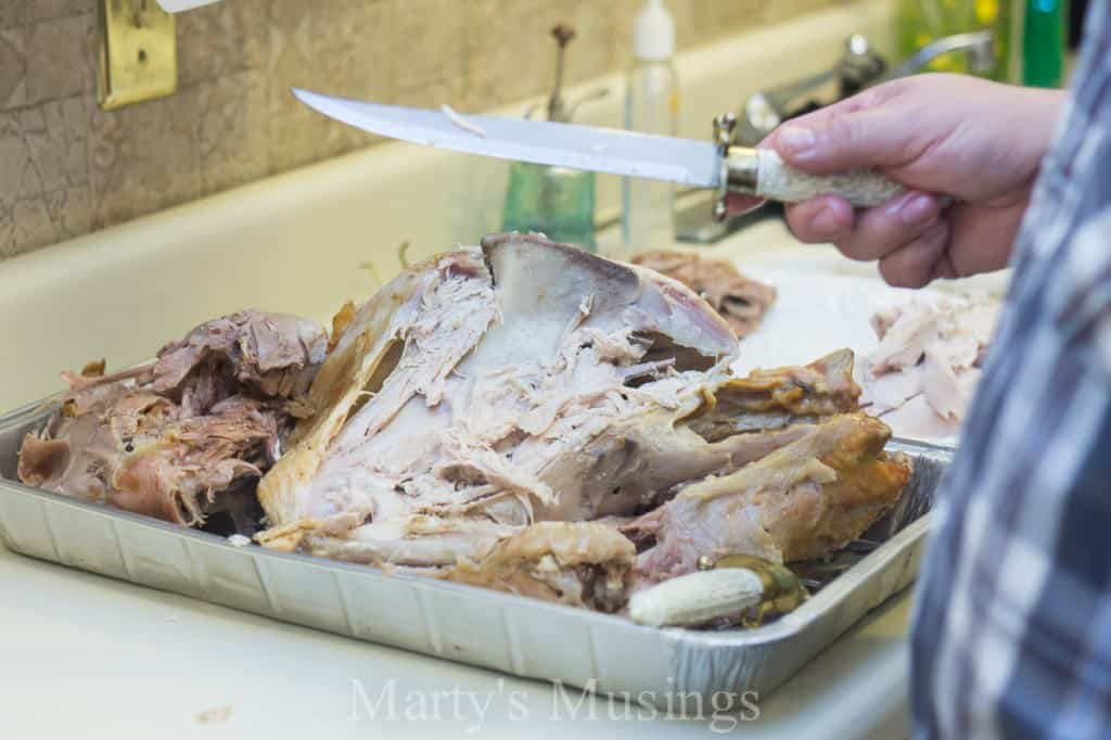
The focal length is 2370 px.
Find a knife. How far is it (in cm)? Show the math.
Position in the image: (609, 150)
Opposite edges: (293, 92), (903, 190)
Size in the image = sqrt((903 - 293)**2 + (190 - 92)**2) = 618 px
Physical size ~ 32.3 cm
Depth = focal length * physical size / size in the image = 2370 * 32.3 / 618 = 123.9 cm
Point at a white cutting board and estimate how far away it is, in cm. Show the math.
Position in the image: (825, 320)
Opposite edges: (765, 318), (980, 289)
Size in the image = sqrt((980 - 765)**2 + (318 - 289)**2) = 217 px
Physical size ~ 14.7 cm
Depth = focal length * physical size / size in the image = 2370 * 14.7 / 217 = 160.5 cm
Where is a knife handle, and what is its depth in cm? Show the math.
Position in the image: (797, 182)
Opposite edges: (723, 167), (903, 191)
Size in the image = sqrt((903 - 723)**2 + (191 - 167)**2) = 182 px
Physical size ~ 9.5 cm
Depth = focal length * physical size / size in the image = 2370 * 9.5 / 182 = 123.7 cm
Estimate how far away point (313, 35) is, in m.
1.620
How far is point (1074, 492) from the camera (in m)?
0.838
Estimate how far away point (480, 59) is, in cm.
179.1
